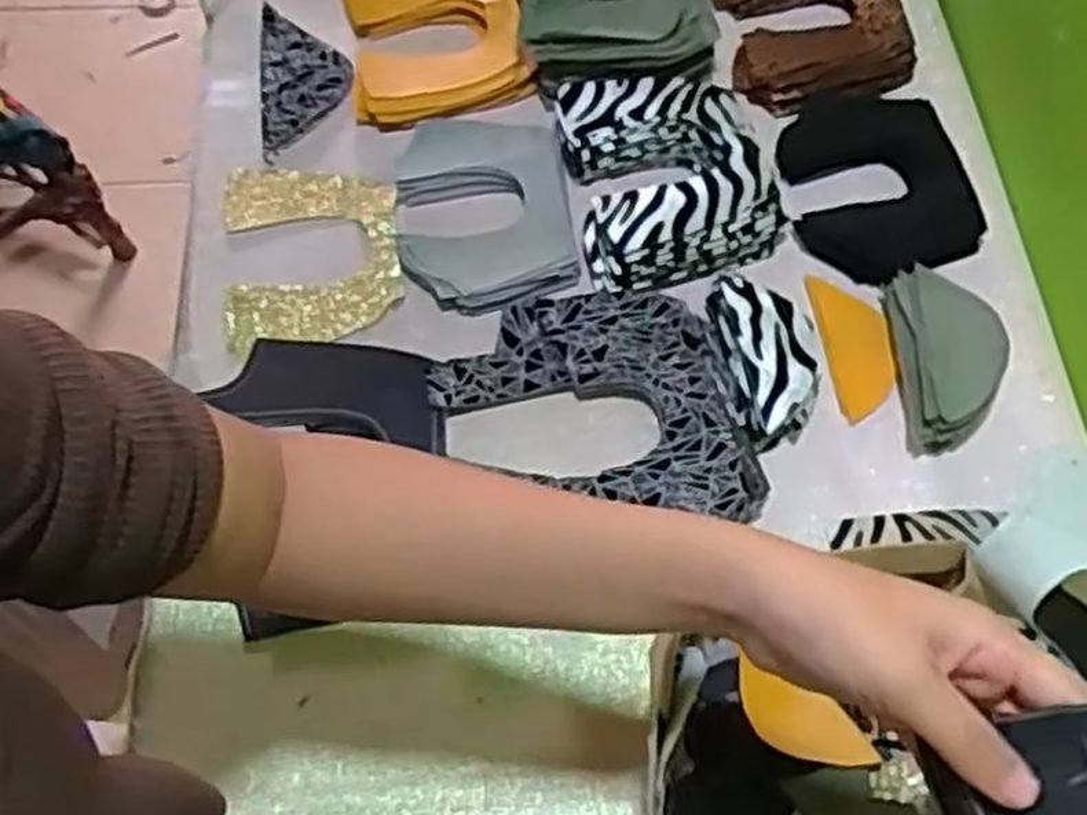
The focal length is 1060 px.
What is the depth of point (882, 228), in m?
0.770
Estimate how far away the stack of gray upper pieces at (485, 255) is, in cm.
76.7
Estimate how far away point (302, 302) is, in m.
0.754
